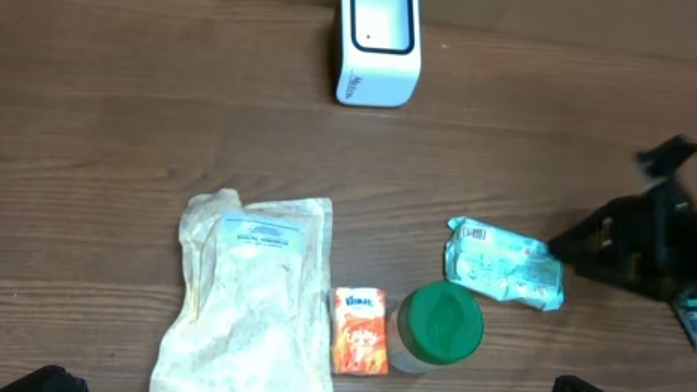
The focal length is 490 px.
Relative to the camera, the surface at (x=446, y=63) sits at a depth of 25.5 inches.
The estimated depth of the surface at (x=457, y=126) from the camera is 23.8 inches.
From the viewpoint of this photo, the surface at (x=469, y=362) is 18.8 inches away.
From the camera's viewpoint, the closer of the surface at (x=485, y=150) and the surface at (x=77, y=123) is the surface at (x=77, y=123).
From the camera's viewpoint, the closer of the surface at (x=287, y=328) and the surface at (x=176, y=29) is the surface at (x=287, y=328).
